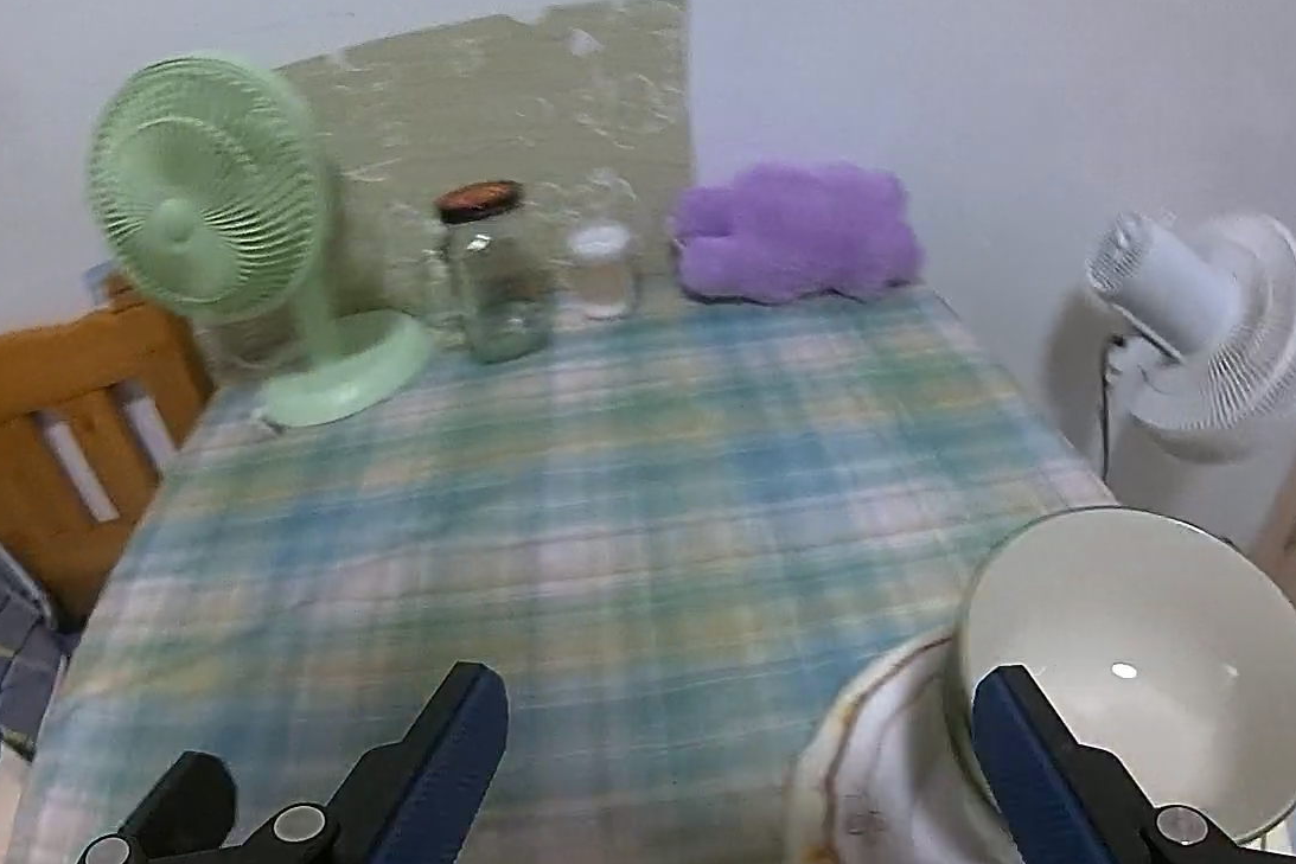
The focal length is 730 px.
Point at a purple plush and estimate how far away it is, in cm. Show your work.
Location: (773, 235)
Opposite edges: (675, 237), (909, 227)
Span in pixels = √((909 - 675)² + (237 - 227)²) = 234 px
Real span ≈ 21.6 cm
Depth = focal length · real span / span in pixels = 730 · 21.6 / 234 = 67.4 cm
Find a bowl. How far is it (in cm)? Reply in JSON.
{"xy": [1168, 652], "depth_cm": 22.6}
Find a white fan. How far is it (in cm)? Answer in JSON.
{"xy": [1233, 304], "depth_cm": 60.9}
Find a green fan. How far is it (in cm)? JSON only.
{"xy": [206, 176], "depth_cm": 35.3}
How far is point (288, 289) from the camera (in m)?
0.456
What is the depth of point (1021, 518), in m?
0.422
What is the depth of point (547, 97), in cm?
57.9
